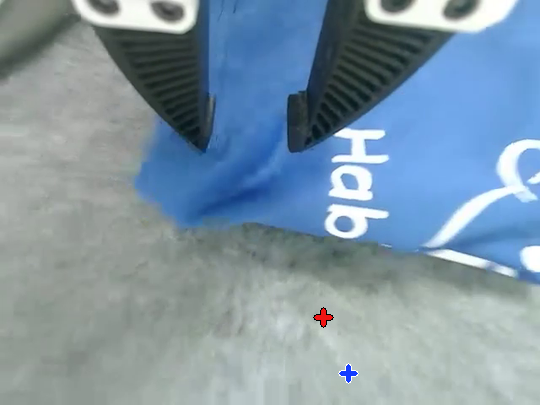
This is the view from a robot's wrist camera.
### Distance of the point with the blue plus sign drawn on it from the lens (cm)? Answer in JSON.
{"result_cm": 14.6}

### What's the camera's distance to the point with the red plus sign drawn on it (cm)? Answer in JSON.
{"result_cm": 15.4}

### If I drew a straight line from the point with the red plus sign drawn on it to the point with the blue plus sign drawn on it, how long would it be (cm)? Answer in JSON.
{"result_cm": 2.2}

